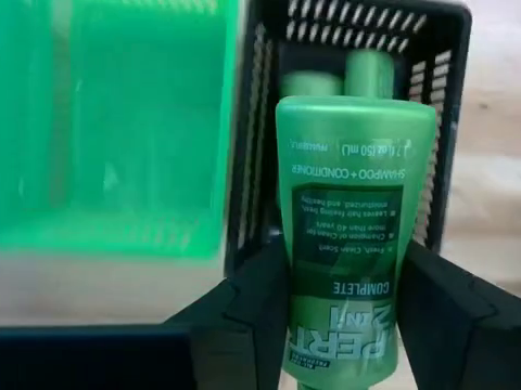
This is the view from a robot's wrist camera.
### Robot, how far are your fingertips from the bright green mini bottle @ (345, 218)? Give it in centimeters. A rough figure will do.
3 cm

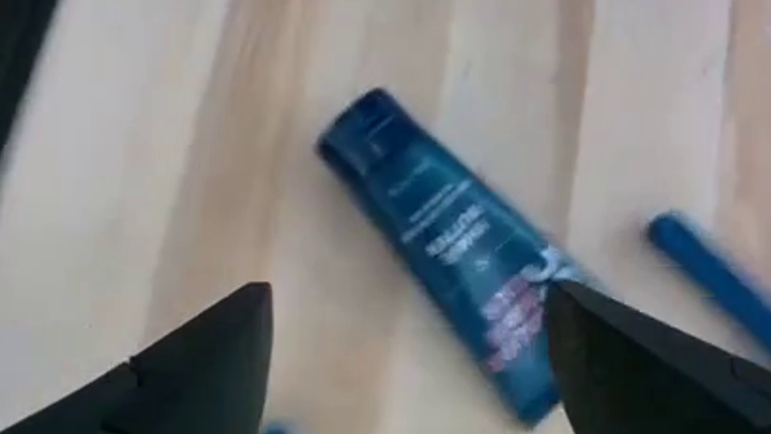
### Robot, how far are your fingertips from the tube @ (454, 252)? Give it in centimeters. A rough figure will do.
7 cm

